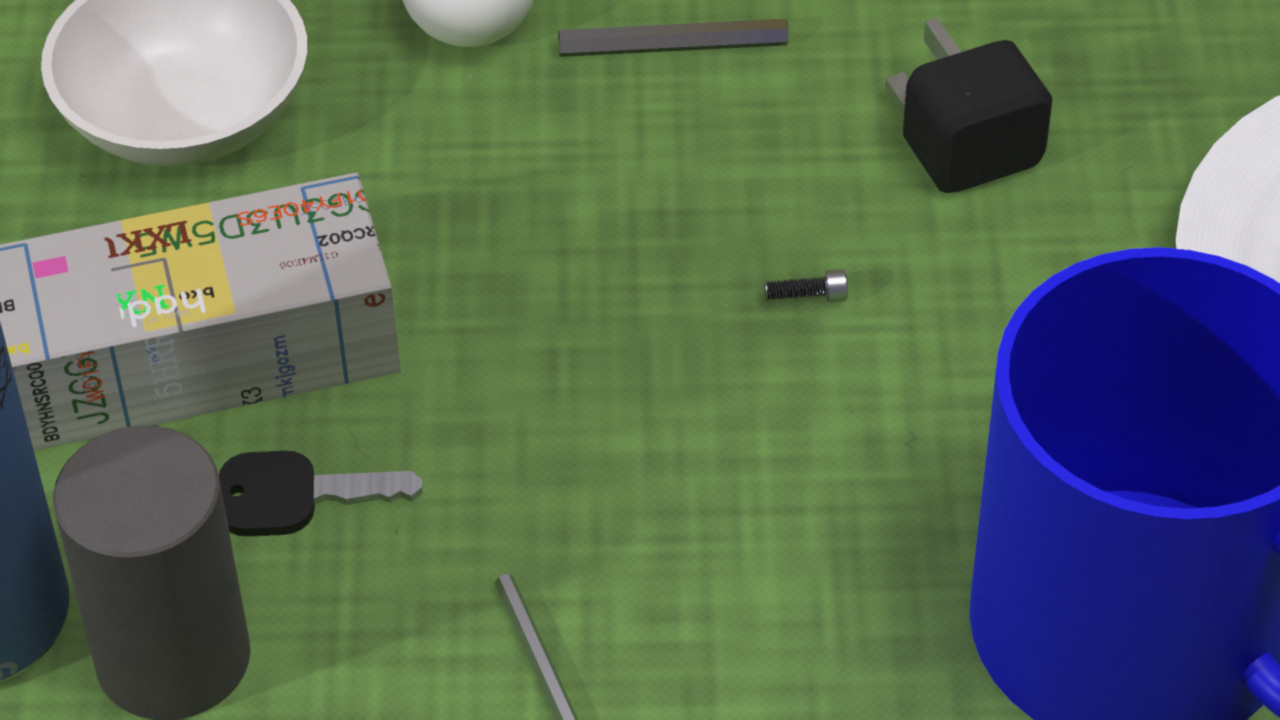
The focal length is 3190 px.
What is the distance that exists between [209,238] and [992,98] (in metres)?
0.23

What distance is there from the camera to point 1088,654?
0.79 meters

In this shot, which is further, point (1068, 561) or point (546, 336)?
point (546, 336)

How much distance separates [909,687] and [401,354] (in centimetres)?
18.0

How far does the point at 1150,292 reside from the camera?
0.81 metres

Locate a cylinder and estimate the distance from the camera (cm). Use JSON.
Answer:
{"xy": [153, 571], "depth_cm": 78.0}

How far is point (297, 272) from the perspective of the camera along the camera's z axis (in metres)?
0.88

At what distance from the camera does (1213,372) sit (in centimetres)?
82.3

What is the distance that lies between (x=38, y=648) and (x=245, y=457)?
0.271 feet

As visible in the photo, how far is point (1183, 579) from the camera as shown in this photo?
762mm

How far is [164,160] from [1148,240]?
0.29 meters

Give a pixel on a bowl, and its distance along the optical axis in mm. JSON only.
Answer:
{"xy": [174, 74], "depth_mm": 977}

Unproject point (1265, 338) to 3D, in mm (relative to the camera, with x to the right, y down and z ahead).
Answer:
(157, -5, 801)

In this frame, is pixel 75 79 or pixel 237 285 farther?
pixel 75 79

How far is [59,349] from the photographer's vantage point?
0.86 m

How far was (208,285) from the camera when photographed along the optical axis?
0.88 meters

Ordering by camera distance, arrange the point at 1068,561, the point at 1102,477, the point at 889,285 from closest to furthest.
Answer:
1. the point at 1068,561
2. the point at 1102,477
3. the point at 889,285

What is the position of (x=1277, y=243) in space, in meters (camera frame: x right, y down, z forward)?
(0.184, -0.034, 0.922)

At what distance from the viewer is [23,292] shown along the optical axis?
34.48 inches
